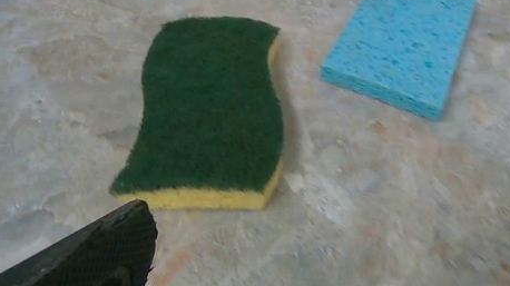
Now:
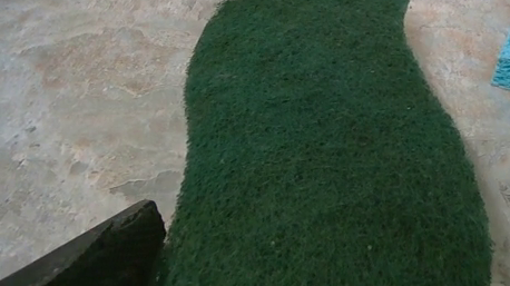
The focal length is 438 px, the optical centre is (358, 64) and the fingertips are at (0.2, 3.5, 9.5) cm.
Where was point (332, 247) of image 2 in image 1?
[207, 153]
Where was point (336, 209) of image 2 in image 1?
[212, 138]
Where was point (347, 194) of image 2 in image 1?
[219, 132]
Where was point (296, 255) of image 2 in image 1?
[191, 154]
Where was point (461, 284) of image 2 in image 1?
[260, 169]
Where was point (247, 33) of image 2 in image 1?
[179, 47]
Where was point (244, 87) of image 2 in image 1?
[174, 78]
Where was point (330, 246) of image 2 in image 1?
[206, 152]
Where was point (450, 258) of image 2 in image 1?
[258, 160]
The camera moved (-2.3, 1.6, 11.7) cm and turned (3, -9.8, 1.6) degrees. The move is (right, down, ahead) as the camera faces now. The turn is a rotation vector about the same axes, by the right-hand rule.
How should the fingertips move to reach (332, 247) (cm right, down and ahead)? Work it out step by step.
Same point in image 1: (207, 153)
Lens distortion: small
With the camera's turn undone = (207, 153) rotated by (-3, 9.8, -1.6) degrees = (288, 176)
Parallax in y = 176 − 247 = -71 px
Pixels from centre = 176 − 64 = 112 px
Depth = (focal length × move down − pixels from centre × move ahead) / parallax = (438 × 1.6 − 112 × 11.7) / (-71) = (700.8 − 1310.4) / (-71) = -609.6 / (-71) = 8.6 cm
Right of the camera = (x − centre x) × depth / focal length = (332 − 358) × 8.6 / 438 = -0.5 cm
Down from the camera = (y − centre y) × depth / focal length = (247 − 64) × 8.6 / 438 = 3.6 cm
Offset = (right, down, depth) − fingertips = (-0.5, 3.6, 8.6) − (0.2, 3.5, 9.5) = (-0.7, 0.1, -0.9) cm
Would the fingertips close on that exact spot? yes
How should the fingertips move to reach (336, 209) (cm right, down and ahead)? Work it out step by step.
Same point in image 1: (212, 138)
Lens distortion: small
With the camera's turn undone = (212, 138) rotated by (-3, 9.8, -1.6) degrees = (293, 161)
Parallax in y = 161 − 209 = -48 px
Pixels from centre = 161 − 64 = 97 px
Depth = (focal length × move down − pixels from centre × move ahead) / parallax = (438 × 1.6 − 97 × 11.7) / (-48) = (700.8 − 1134.9) / (-48) = -434.1 / (-48) = 9.0 cm
Right of the camera = (x − centre x) × depth / focal length = (336 − 358) × 9.0 / 438 = -0.5 cm
Down from the camera = (y − centre y) × depth / focal length = (209 − 64) × 9.0 / 438 = 3.0 cm
Offset = (right, down, depth) − fingertips = (-0.5, 3.0, 9.0) − (0.2, 3.5, 9.5) = (-0.7, -0.5, -0.5) cm
Would the fingertips close on that exact spot? yes
